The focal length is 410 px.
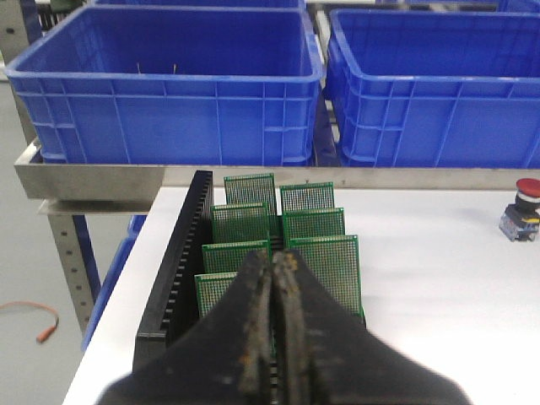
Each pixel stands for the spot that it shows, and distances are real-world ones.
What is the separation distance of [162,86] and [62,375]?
1022mm

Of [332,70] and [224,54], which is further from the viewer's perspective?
[224,54]

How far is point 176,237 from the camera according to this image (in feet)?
1.228

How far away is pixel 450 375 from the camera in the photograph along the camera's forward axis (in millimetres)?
366

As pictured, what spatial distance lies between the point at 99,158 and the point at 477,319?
1.757 ft

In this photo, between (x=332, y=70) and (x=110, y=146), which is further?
(x=332, y=70)

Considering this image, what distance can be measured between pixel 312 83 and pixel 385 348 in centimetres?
50.6

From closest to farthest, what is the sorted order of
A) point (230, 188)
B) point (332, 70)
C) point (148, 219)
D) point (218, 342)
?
point (218, 342)
point (230, 188)
point (148, 219)
point (332, 70)

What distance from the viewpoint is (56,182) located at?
63.3 cm

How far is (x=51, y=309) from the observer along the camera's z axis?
4.559 feet

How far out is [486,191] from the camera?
2.104 ft

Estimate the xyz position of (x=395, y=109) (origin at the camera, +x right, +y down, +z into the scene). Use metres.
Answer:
(0.173, -0.103, 0.576)

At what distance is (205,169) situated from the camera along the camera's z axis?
0.626 metres

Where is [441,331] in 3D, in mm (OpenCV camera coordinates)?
(167, 144, 408)

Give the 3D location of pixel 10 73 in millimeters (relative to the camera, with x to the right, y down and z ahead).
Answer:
(-332, -140, 532)

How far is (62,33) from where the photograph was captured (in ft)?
2.222

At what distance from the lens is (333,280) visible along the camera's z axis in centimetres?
37.5

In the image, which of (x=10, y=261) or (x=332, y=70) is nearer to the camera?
(x=332, y=70)

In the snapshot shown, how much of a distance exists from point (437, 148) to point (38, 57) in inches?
23.69

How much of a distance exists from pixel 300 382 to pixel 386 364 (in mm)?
19

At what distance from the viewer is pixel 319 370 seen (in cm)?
6.3

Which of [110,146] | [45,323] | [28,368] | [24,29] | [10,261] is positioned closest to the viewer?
[110,146]

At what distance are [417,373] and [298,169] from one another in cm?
57.1
